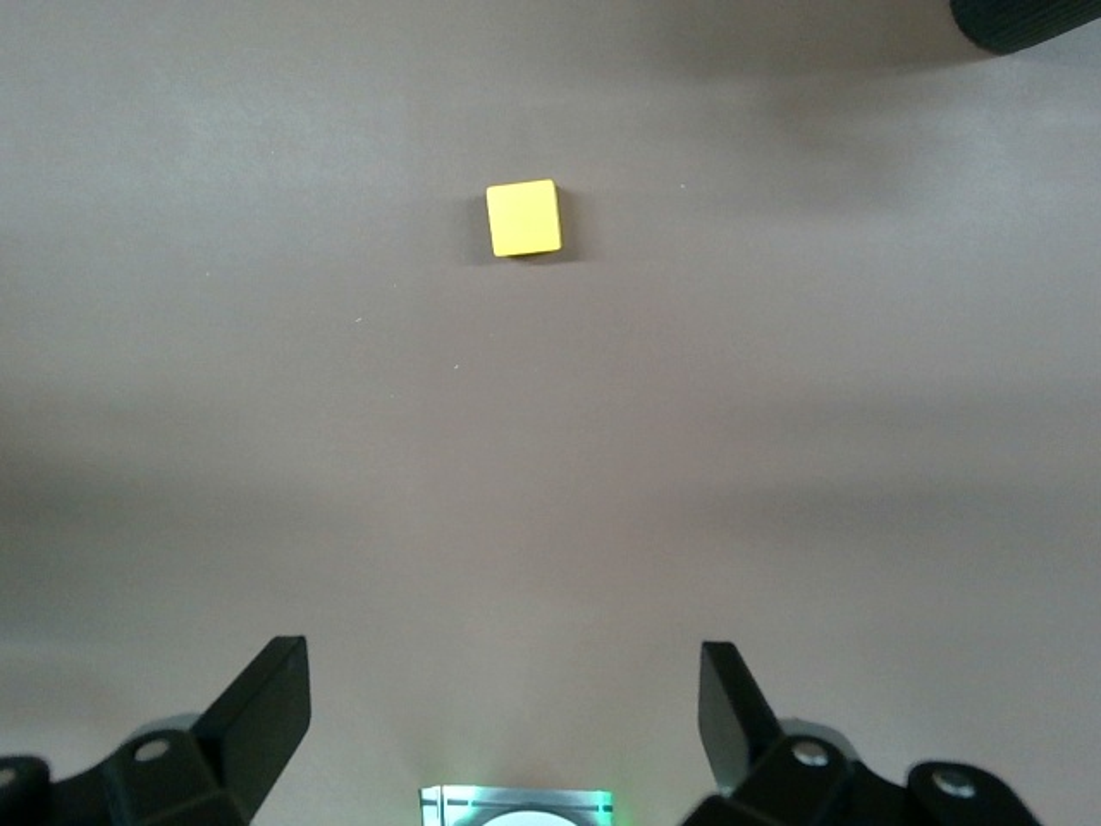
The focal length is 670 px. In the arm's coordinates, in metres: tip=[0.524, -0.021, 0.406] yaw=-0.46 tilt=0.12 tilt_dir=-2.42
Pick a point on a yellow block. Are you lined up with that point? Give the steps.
Yellow block: pixel (525, 228)
Where the gripper would land: (558, 377)
Offset right in the picture ≈ -0.021 m
Offset up in the picture ≈ 0.120 m
Picture right, in the arm's axes = (cos(yaw), sin(yaw)) = (cos(-0.46), sin(-0.46)) = (0.896, -0.444)
Picture up, in the arm's axes = (-sin(yaw), cos(yaw)) = (0.444, 0.896)
Move = offset right * picture right + offset up * picture up = -0.021 * (0.896, -0.444) + 0.120 * (0.444, 0.896) = (0.034, 0.117) m
Goal = tip + move = (0.524, -0.021) + (0.034, 0.117) = (0.558, 0.096) m
Length of the move = sqrt(0.034^2 + 0.117^2) = 0.122 m
Lined up (within 0.02 m)? 0.122 >= 0.02, so no
